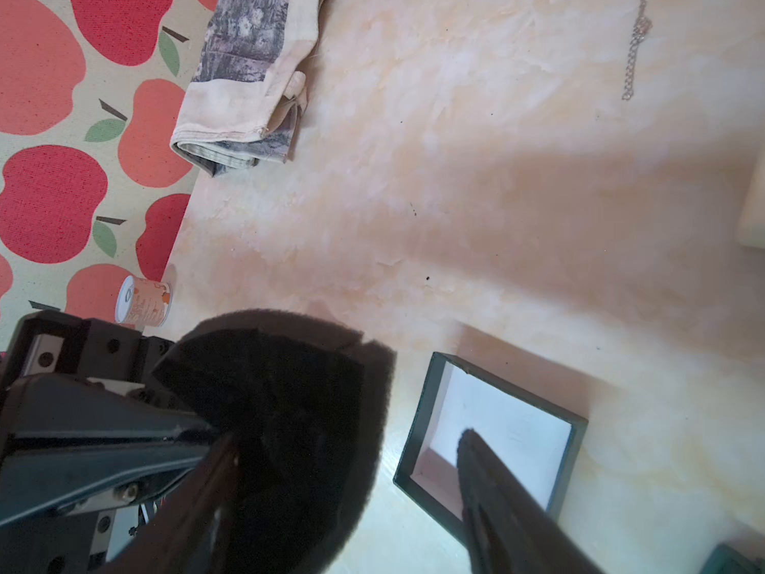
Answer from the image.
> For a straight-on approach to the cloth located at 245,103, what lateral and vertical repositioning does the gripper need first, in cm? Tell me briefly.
I'd say 13.2 centimeters to the left and 5.7 centimeters up.
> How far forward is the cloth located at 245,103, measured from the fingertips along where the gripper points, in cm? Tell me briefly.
41.9 centimeters ahead.
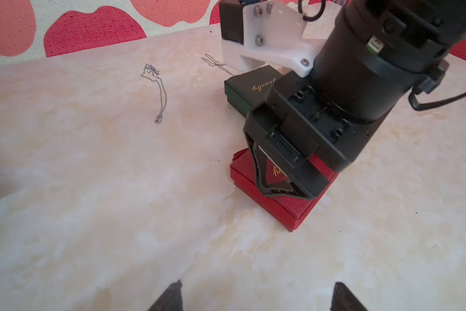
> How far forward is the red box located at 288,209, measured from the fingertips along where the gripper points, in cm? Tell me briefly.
9.9 centimeters ahead.
